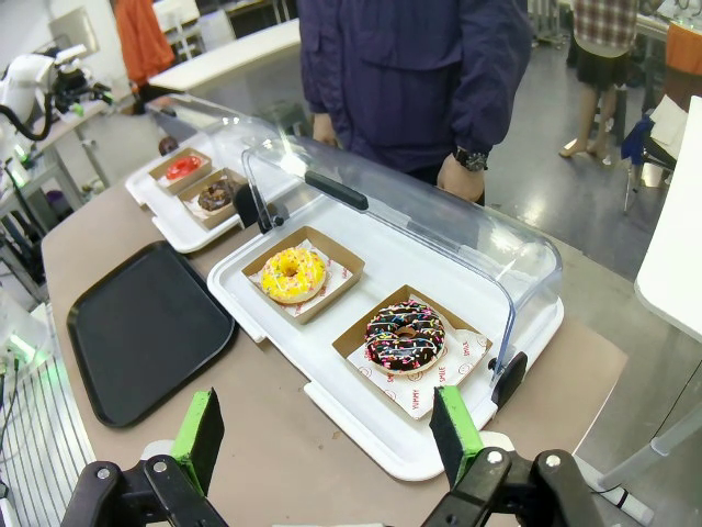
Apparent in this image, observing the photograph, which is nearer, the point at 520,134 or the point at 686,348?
the point at 686,348

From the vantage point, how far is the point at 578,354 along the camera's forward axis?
0.43 metres

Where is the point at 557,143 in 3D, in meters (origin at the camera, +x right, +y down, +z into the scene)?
(1.387, -0.865, 2.329)

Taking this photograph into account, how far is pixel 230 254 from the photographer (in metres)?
0.62

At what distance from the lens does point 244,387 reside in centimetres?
48.1

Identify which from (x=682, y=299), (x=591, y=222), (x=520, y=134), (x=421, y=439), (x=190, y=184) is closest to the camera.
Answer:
(x=421, y=439)

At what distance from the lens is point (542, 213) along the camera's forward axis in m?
1.90

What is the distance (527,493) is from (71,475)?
79.7 cm

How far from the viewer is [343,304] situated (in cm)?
54.0

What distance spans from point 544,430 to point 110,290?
0.74 meters

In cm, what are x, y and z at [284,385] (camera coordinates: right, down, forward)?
(-8.3, 14.1, 47.4)

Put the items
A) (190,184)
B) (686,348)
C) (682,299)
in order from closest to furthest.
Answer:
1. (682,299)
2. (190,184)
3. (686,348)

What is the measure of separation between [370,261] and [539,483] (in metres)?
0.51

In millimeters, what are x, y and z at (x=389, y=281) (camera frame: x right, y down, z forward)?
(54, 14, 559)

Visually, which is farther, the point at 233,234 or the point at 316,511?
the point at 233,234

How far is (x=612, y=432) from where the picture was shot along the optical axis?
1.05 m

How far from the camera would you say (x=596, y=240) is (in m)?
1.70

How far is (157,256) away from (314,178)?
1.454 ft

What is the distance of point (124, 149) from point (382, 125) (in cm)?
291.4

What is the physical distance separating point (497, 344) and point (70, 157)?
3.34 m

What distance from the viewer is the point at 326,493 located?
373mm

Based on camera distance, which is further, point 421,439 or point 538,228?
point 538,228

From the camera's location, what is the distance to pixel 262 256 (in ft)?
1.99
